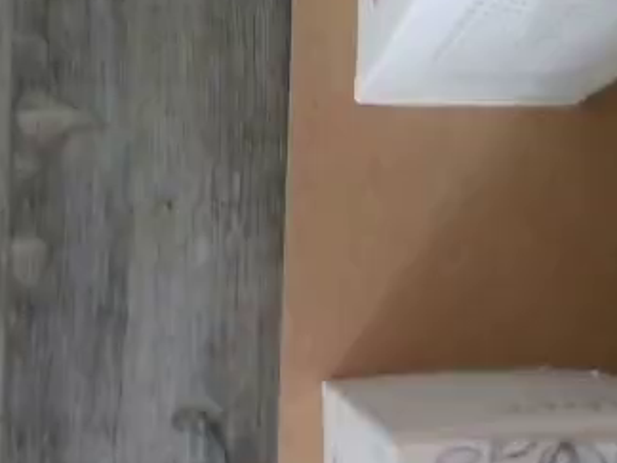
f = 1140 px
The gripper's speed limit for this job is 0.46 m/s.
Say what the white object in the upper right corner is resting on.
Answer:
It appears to be resting on a flat brown surface.
Estimate the distance that separates point x=238, y=94 and the tan board at x=549, y=254.
Answer:
around 13.1 cm
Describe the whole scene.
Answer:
A flat brown surface fills the right side of the view, with a white box-like object near the top and another pale one near the bottom. To the left is a grey surface with a streaky wood-grain look. The picture is blurry, and a few faint, indistinct shapes show on the left side.
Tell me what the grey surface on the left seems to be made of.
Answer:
It seems to be wood or a wood-look material, judging by its streaky grain.
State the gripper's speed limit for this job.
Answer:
The gripper's speed limit is 0.46 m/s.
